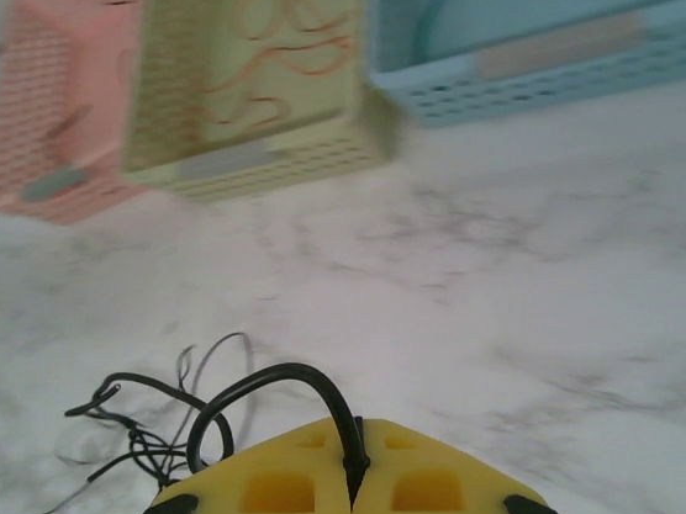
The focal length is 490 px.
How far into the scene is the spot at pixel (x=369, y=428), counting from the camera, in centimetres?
The depth is 8.5 centimetres.
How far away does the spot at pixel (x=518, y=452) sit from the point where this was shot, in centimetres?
27.7 centimetres or so.
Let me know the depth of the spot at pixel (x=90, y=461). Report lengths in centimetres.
Approximately 43.7 centimetres.
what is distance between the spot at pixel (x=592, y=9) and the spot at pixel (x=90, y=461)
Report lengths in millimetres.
Approximately 538 millimetres.
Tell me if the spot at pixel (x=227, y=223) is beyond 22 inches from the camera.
No.
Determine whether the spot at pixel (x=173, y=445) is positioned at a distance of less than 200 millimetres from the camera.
No.
